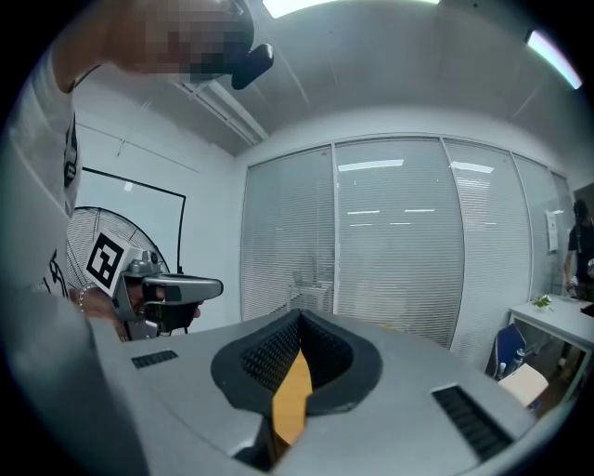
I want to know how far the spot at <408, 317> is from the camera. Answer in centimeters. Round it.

Roughly 91 cm

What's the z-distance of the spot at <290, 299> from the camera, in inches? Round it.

Roughly 54 in

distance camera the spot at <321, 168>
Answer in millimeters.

Roughly 1351 mm

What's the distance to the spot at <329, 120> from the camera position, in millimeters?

Roughly 1342 mm

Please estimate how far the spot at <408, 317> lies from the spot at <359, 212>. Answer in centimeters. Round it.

Roughly 101 cm

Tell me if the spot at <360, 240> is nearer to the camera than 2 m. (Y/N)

Y

